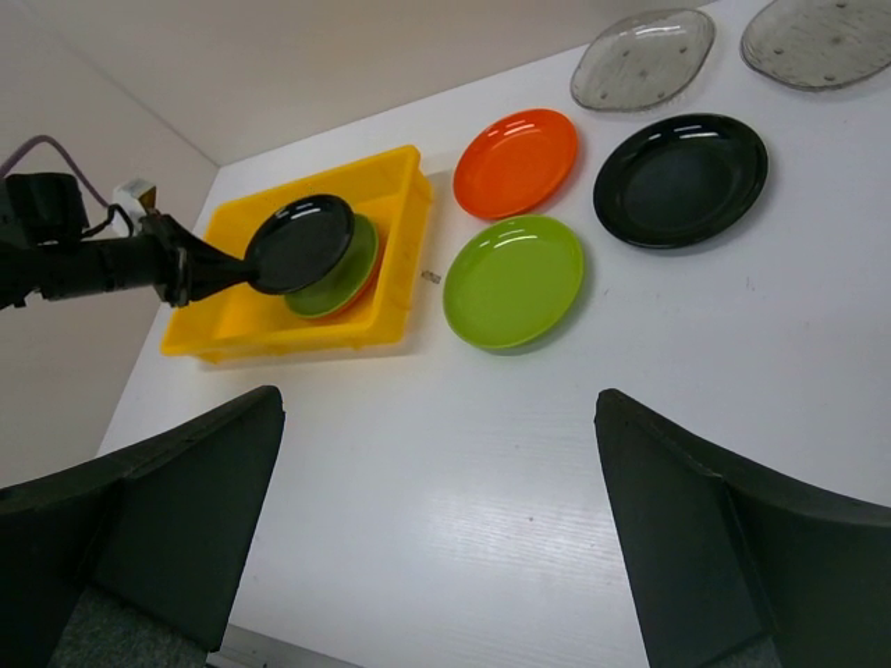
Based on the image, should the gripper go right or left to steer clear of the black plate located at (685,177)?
left

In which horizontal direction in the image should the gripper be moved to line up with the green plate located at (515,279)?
right

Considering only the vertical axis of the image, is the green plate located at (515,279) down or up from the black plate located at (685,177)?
down

